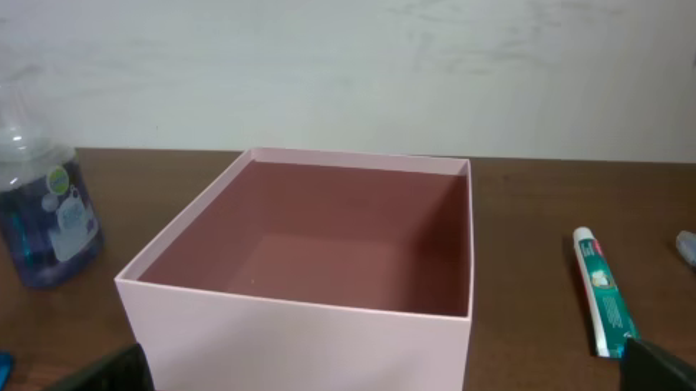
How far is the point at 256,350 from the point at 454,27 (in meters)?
0.440

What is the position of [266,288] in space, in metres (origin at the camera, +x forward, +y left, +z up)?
(0.390, 0.067, -0.077)

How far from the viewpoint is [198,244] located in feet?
1.118

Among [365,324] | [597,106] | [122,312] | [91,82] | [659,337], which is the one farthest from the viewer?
[91,82]

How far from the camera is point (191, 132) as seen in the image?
665mm

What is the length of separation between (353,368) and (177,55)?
1.664ft

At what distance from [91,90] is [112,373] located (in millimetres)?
670

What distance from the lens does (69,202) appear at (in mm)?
400

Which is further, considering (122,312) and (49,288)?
(49,288)

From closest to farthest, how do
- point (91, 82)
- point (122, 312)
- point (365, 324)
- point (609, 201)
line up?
1. point (365, 324)
2. point (122, 312)
3. point (609, 201)
4. point (91, 82)

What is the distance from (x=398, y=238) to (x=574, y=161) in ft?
1.031

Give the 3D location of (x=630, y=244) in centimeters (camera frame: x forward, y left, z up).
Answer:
(42.6, -26.9, -4.6)

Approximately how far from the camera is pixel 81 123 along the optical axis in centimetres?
68.1

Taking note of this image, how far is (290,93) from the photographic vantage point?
0.615m

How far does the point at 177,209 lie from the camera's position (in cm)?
51.9

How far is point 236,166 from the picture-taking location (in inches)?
15.22

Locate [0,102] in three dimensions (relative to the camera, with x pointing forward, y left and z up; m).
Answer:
(0.360, 0.259, 0.070)

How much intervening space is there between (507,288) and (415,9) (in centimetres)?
34.1

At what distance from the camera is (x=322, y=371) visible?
0.254 meters

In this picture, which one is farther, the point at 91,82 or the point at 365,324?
the point at 91,82

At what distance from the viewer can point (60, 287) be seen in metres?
0.405

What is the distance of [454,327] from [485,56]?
1.400 feet

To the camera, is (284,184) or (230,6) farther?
(230,6)
